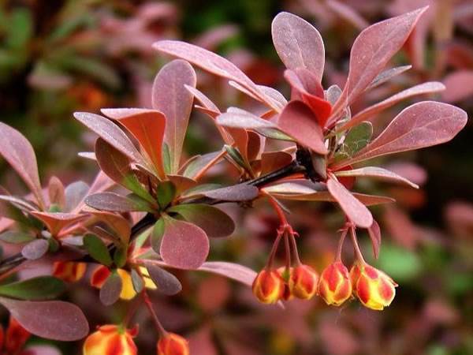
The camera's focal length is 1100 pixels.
- What is the true length of the yellow and orange flower near x=125, y=281, not its size in pixels?
- 1.1 centimeters.
- The purple leaf near x=415, y=131 — how long is it?
- 2.1 centimeters.
- Could you tell me how far apart the rosette of leaves near x=331, y=111 and the purple leaf near x=415, y=131 really are?
- 1.6 centimeters.
